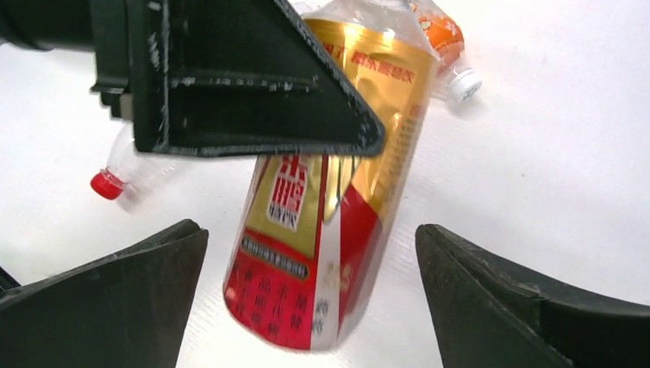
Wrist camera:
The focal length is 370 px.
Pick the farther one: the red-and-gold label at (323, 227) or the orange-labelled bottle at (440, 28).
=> orange-labelled bottle
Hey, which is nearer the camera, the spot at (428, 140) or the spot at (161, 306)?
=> spot at (161, 306)
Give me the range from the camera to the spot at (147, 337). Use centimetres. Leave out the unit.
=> 10.0
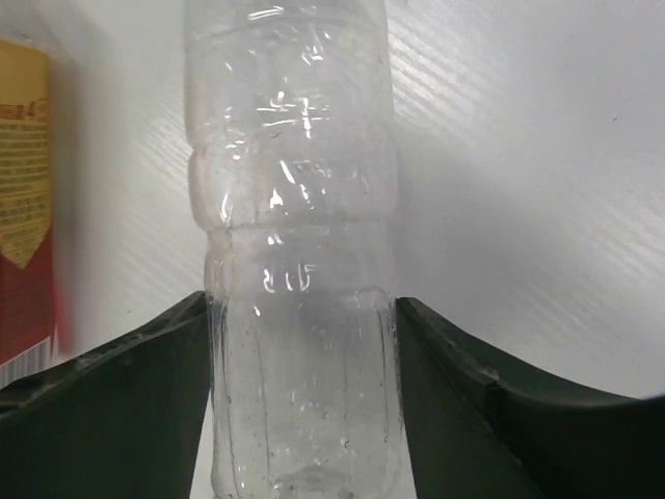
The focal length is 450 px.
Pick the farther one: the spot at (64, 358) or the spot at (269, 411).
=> spot at (64, 358)
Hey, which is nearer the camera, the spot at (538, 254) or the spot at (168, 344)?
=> spot at (168, 344)
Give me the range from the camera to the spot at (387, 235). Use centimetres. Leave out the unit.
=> 17.6
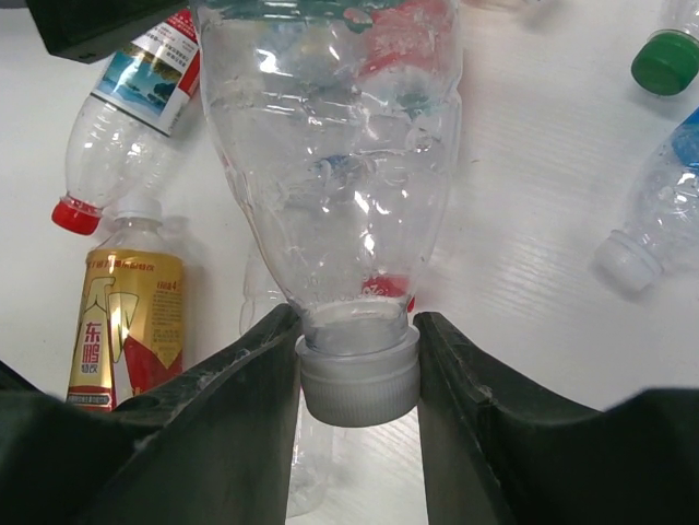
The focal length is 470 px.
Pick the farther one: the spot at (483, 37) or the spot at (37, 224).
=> spot at (37, 224)
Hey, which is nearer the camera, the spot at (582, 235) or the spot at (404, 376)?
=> spot at (404, 376)
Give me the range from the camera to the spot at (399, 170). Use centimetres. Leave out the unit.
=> 12.1
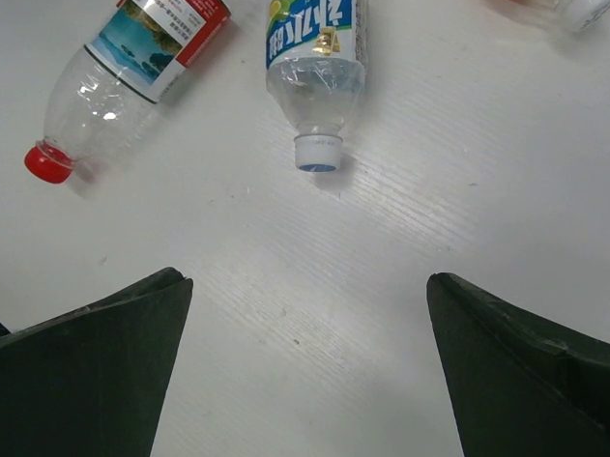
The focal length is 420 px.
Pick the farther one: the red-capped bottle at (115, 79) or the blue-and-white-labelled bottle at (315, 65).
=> red-capped bottle
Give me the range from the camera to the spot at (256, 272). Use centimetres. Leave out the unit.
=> 31.3
